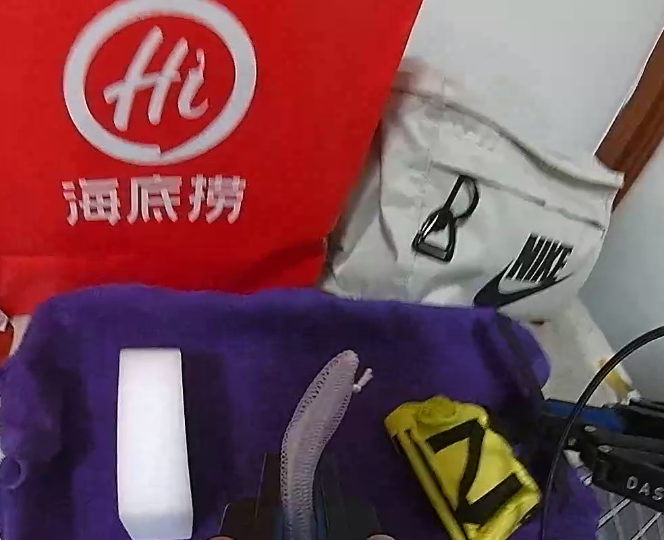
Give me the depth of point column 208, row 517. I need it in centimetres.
Roughly 16.8 centimetres
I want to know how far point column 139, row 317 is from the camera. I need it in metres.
Roughly 0.216 metres
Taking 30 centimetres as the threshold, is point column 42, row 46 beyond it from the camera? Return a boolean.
False
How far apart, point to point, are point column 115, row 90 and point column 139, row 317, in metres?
Roughly 0.126 metres
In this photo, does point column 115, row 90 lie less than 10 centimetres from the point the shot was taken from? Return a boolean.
False
